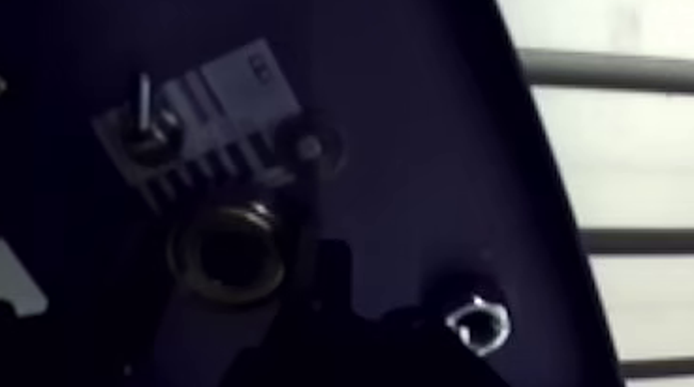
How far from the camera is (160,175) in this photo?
17.9cm

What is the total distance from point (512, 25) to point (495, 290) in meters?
0.070

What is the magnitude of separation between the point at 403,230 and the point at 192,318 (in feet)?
0.214

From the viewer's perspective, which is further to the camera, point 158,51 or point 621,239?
point 621,239

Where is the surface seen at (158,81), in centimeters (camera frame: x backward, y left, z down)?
(-16.7, 4.5, -2.7)

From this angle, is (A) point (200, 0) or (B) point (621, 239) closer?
(A) point (200, 0)

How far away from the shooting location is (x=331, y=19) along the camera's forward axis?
0.523 feet

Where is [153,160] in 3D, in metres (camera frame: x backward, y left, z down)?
(-0.177, 0.049, -0.008)

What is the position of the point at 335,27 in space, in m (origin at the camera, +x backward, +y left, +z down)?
(-0.160, 0.003, -0.038)

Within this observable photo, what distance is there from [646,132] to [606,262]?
0.041 metres

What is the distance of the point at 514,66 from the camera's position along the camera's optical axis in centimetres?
14.2

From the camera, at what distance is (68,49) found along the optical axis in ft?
0.536

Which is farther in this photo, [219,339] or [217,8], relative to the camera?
[219,339]

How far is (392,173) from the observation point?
0.178 meters

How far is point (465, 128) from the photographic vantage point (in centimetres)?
17.1

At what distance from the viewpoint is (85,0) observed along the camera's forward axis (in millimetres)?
158

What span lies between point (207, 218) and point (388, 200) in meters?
0.045

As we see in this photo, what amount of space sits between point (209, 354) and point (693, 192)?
0.146 metres

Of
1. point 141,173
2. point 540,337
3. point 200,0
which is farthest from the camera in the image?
point 540,337

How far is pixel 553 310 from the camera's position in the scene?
0.196 m

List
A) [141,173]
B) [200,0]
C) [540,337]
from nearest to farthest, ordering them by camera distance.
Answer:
[200,0]
[141,173]
[540,337]

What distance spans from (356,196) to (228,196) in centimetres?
3.2

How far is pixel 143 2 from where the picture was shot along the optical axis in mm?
158
